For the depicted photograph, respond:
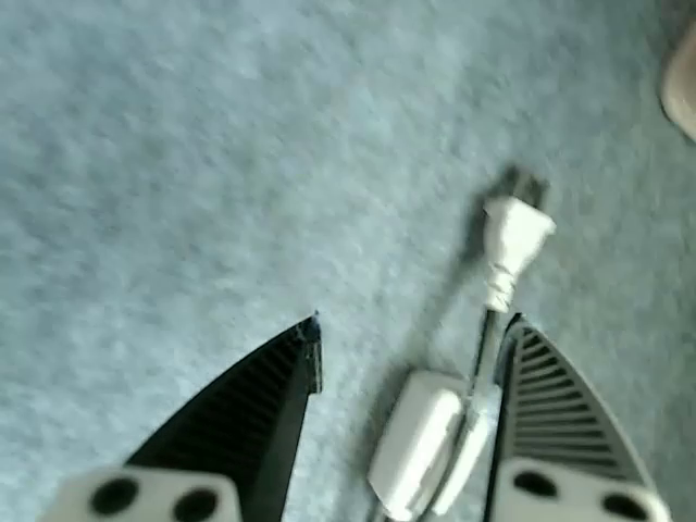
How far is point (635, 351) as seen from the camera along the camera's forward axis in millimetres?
225

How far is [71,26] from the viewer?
0.406 ft

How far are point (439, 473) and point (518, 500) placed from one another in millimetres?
109

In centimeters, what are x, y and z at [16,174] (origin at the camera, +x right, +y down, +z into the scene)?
(-8.5, -2.2, 12.6)

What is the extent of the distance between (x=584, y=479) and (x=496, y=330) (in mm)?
97

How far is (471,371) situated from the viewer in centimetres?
19.2

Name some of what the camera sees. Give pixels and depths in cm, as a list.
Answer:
- white two-prong plug (517,233): 16.6 cm
- white socket block (420,439): 16.7 cm

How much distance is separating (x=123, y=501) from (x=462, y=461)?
12.9 centimetres

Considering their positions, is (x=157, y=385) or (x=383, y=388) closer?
(x=157, y=385)

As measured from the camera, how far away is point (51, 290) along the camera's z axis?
0.134 m

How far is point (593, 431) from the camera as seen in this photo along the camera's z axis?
0.274ft

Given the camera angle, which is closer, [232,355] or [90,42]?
[90,42]

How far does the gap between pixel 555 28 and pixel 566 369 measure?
0.444 feet

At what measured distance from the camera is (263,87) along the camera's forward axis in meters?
0.144

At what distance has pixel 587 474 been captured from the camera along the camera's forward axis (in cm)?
7.4

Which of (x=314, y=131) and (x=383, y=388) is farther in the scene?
(x=383, y=388)

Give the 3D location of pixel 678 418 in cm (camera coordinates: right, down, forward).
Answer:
(16.5, 7.9, 24.6)

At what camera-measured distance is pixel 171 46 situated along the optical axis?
0.436 ft
